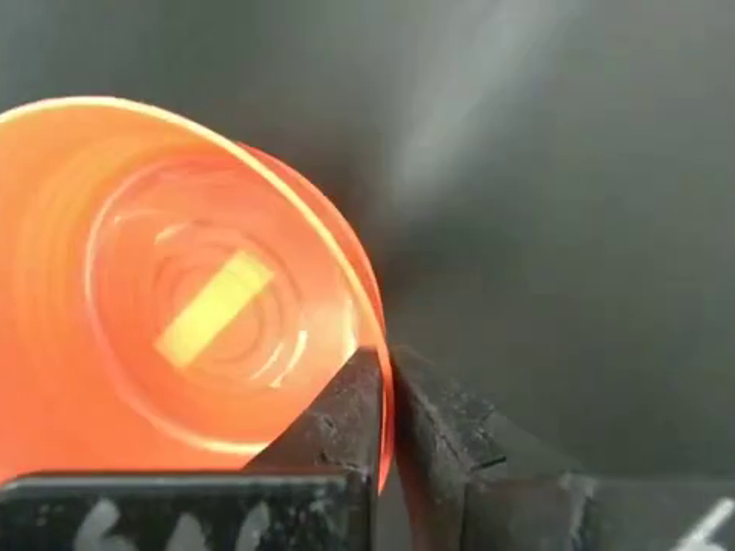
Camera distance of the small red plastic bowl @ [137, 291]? 14.1 cm
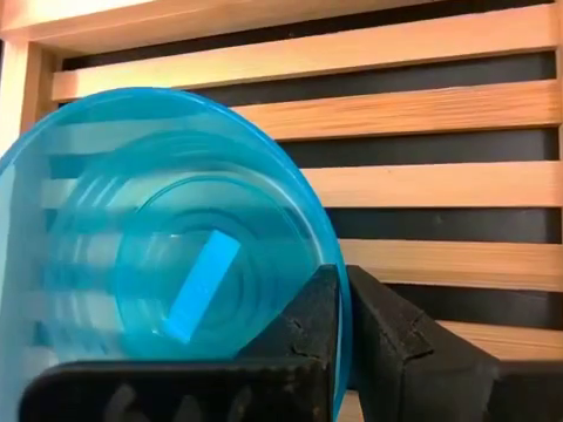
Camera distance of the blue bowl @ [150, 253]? 14.3 cm
